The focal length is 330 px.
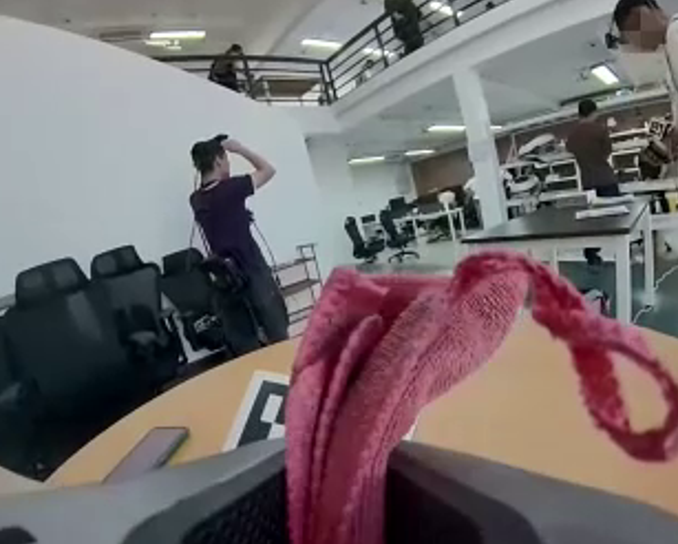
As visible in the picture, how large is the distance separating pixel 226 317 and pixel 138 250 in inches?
32.05

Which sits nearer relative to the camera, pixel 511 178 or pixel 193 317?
pixel 193 317

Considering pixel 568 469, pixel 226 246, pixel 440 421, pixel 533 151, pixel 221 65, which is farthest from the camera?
pixel 221 65

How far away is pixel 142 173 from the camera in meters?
2.020

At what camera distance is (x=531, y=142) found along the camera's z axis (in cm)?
283.1

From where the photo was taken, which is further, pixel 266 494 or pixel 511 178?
pixel 511 178

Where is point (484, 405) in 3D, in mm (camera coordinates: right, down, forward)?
(200, 184, 422)

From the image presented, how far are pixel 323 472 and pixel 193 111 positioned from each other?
2.786m

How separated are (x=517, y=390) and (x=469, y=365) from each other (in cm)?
42.6

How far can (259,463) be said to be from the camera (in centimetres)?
8.2

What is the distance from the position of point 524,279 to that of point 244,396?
588 mm

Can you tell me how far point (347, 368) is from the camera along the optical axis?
0.086 m

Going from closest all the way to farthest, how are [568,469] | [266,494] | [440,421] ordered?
[266,494]
[568,469]
[440,421]

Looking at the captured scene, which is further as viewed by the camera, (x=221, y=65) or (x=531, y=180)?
(x=221, y=65)

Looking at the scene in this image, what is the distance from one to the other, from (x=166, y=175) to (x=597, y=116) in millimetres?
3307

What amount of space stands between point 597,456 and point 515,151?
3.441m

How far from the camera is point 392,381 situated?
0.273ft

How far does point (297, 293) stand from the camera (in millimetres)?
2692

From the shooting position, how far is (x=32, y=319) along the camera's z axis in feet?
3.910

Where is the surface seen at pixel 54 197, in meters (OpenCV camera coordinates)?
(-1.668, -0.431, 1.590)

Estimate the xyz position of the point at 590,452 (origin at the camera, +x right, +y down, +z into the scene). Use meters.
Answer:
(0.275, 0.198, 0.289)

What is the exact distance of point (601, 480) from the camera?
0.818 feet

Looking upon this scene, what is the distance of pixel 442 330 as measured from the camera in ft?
0.299
